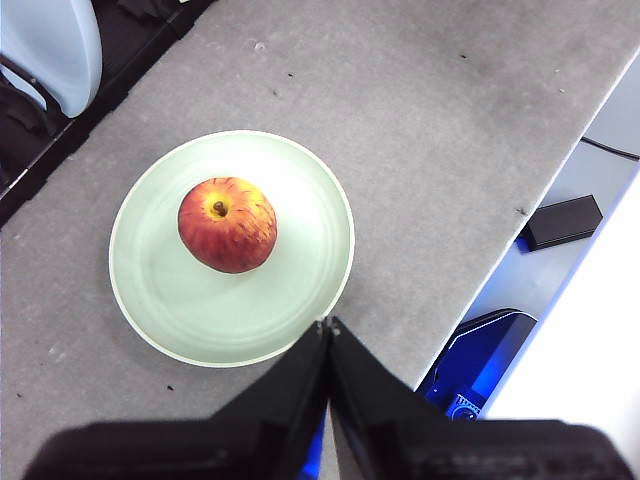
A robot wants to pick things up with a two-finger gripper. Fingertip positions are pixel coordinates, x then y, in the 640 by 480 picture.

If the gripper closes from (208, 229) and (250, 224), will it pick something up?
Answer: No

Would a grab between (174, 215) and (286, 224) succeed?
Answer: Yes

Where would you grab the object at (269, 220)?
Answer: [[181, 266], [276, 187]]

